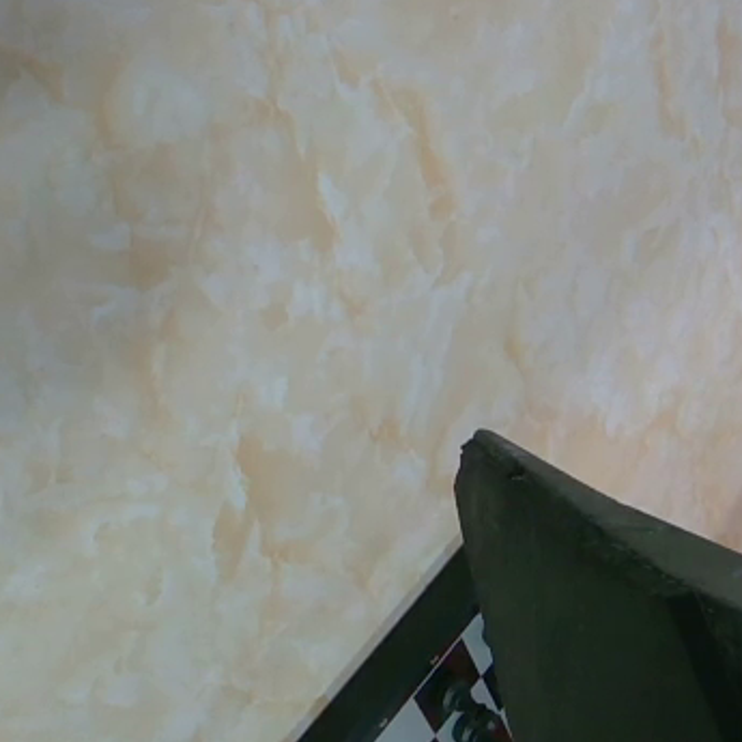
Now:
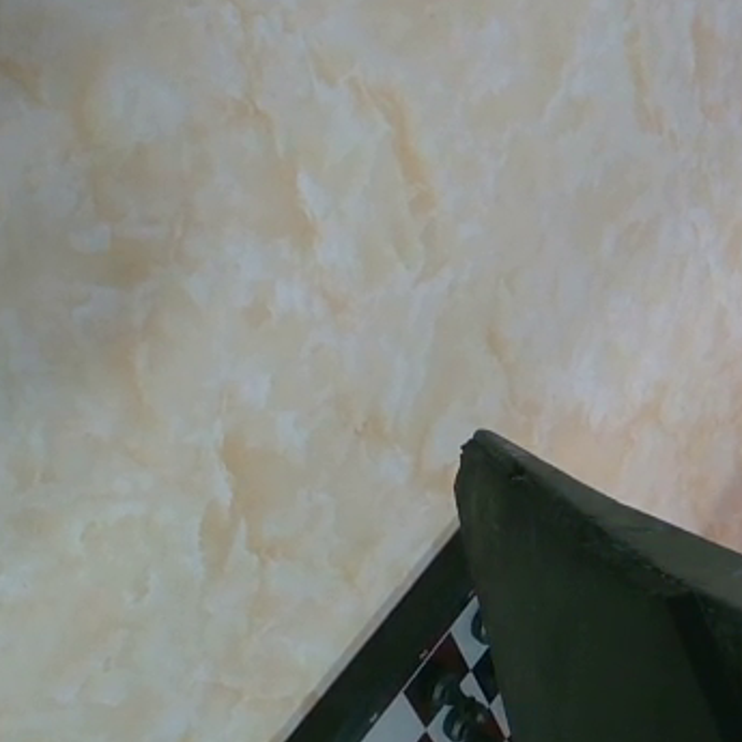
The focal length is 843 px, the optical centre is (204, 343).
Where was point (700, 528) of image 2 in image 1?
[710, 534]
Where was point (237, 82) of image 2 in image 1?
[259, 82]
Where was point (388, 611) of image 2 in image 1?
[399, 616]
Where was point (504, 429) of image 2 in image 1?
[512, 432]
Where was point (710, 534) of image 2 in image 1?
[719, 539]
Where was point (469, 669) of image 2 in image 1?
[480, 676]
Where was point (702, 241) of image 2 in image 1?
[721, 248]
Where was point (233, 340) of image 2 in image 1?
[250, 342]
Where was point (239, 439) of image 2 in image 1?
[255, 442]
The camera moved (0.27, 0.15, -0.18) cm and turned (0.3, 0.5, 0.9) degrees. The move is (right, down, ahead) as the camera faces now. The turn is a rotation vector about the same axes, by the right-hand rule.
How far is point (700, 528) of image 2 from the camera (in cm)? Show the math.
Same point in image 1: (710, 534)
Lens distortion: small
Without the rotation = (710, 534) rotated by (-0.3, -0.5, -0.9) degrees = (704, 530)
Parallax in x = 704 - 700 = 4 px, too small to triangulate
Estimated depth ~ 51.4 cm
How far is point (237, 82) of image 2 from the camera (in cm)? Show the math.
Same point in image 1: (259, 82)
Lens distortion: small
Without the rotation = (259, 82) rotated by (-0.3, -0.5, -0.9) degrees = (247, 86)
Parallax in x = 247 - 237 = 10 px
Pixels from centre = 247 - 204 = 43 px
Depth = (focal length * move right - pixels from centre * move ahead) / parallax = (843 * 0.27 - 43 * (-0.18)) / 10 = (227.61 - (-7.74)) / 10 = 235.35 / 10 = 23.5 cm
